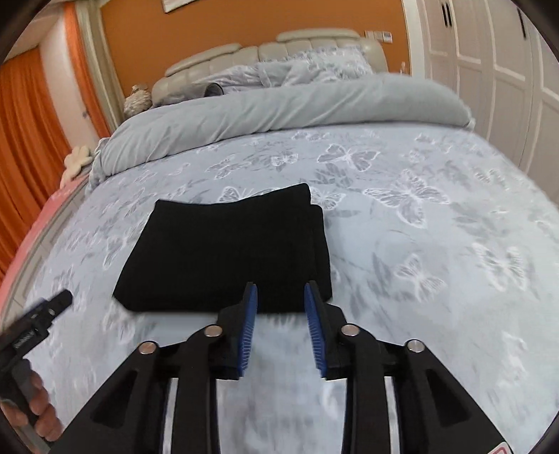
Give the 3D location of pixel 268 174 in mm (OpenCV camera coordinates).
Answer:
(-24, -119, 488)

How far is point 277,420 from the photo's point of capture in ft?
0.506

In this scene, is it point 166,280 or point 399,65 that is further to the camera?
point 399,65

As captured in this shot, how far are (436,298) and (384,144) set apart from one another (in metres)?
0.442

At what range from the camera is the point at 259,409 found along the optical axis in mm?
165

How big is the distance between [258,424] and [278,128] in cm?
76.6

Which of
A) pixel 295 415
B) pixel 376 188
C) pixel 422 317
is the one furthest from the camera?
pixel 376 188

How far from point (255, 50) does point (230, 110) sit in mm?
1049

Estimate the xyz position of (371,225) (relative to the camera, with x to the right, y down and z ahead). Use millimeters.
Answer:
(141, -2, 317)

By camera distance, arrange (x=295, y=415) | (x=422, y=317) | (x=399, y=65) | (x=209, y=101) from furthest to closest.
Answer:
1. (x=399, y=65)
2. (x=209, y=101)
3. (x=422, y=317)
4. (x=295, y=415)

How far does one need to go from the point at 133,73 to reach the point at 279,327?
2471 millimetres

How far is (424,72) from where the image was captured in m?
1.343

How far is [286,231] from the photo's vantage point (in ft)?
0.860

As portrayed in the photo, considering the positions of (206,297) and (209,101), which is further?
(209,101)

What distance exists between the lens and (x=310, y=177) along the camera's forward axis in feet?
1.469

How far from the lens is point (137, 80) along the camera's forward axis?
1.462 meters

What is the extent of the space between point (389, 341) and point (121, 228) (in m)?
0.614

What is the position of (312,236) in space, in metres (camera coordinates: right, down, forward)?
(0.040, 0.012, 0.262)

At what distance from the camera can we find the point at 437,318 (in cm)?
19.1

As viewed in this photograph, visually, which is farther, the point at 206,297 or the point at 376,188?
the point at 376,188

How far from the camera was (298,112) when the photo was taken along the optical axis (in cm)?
66.1

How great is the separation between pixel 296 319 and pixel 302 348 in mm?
36

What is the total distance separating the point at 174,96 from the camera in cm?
100.2
